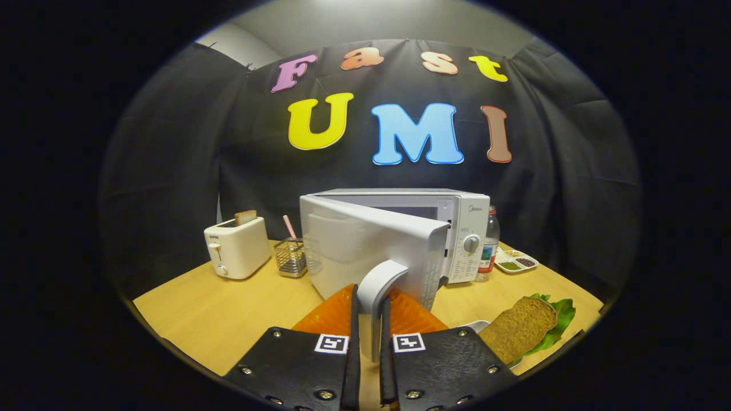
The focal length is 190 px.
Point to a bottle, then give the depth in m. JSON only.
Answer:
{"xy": [490, 245], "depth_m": 0.366}

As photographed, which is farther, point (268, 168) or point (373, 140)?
point (268, 168)

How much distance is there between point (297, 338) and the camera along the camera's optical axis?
0.06 metres

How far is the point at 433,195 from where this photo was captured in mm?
371

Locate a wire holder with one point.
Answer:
(290, 257)

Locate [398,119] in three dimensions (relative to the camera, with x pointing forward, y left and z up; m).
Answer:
(0.638, -0.110, 0.419)

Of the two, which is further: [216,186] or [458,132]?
[216,186]

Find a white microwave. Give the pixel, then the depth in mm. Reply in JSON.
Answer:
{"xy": [465, 228], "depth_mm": 349}

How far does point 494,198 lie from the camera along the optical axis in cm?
64.1

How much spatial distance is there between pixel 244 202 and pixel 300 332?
3.061 ft

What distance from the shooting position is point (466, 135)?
602mm

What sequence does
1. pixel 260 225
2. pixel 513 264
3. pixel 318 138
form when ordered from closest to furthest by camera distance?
pixel 513 264 → pixel 260 225 → pixel 318 138

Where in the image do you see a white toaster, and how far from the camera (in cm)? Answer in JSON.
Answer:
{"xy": [236, 248], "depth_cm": 39.9}

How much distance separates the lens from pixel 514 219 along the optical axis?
2.098 ft

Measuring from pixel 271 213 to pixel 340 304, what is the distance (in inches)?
31.50

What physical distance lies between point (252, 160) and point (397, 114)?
692 millimetres

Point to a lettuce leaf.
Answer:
(563, 317)

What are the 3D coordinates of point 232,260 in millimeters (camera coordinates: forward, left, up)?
(395, 376, -147)

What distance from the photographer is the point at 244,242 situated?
427 millimetres

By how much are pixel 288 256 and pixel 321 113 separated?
657 mm

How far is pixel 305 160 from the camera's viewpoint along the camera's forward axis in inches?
28.08

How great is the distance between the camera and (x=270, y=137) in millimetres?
710
